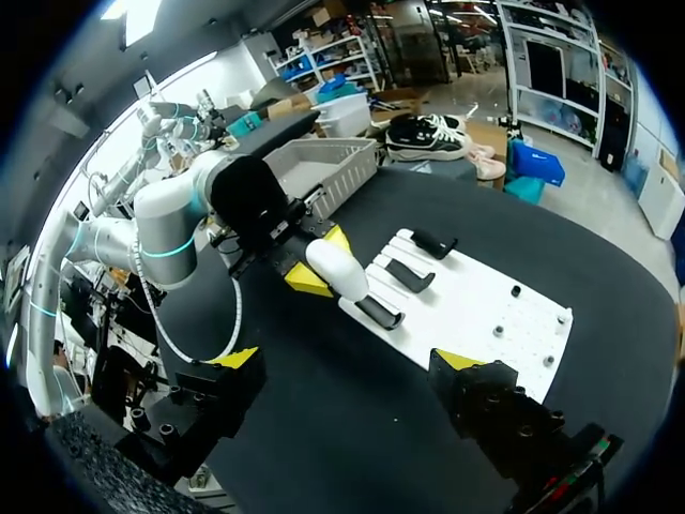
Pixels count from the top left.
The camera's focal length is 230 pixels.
Would you say the surface at <325, 124> is behind the surface at <415, 368>, depth-wise, from the camera's view?
=> Yes.
Which of the surface at <385, 92> and the surface at <264, 398> is the camera farther from? Answer in a sentence.
=> Comparing the surface at <264, 398> and the surface at <385, 92>, the more distant object is the surface at <385, 92>.
Distance of the surface at <404, 444> from the lens? Answer in a sentence.
=> Relative to the camera, the surface at <404, 444> sits at a depth of 18.6 cm.
